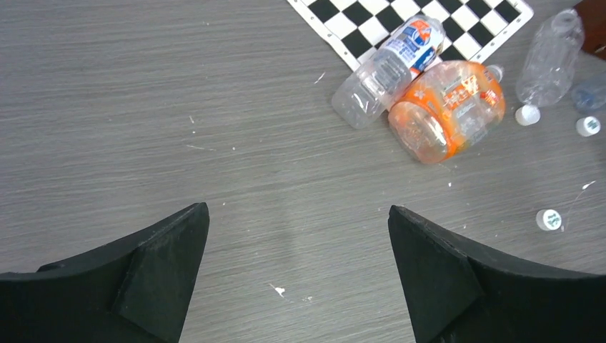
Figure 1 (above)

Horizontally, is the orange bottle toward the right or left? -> Right.
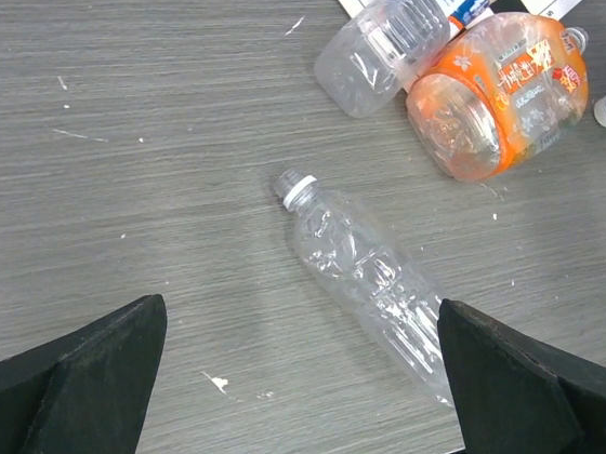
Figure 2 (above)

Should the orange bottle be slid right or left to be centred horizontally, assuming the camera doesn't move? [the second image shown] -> Left.
